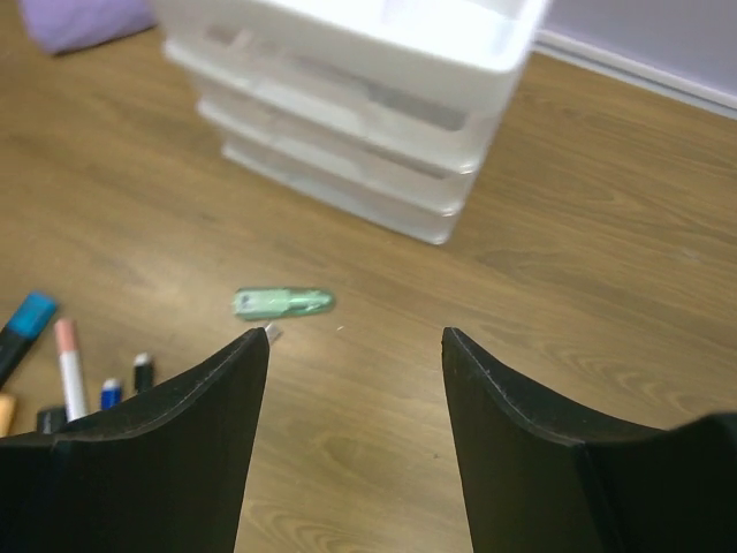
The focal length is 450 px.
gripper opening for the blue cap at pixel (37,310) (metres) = 0.026
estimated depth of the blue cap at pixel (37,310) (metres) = 0.389
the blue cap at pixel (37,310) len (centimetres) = 3.8
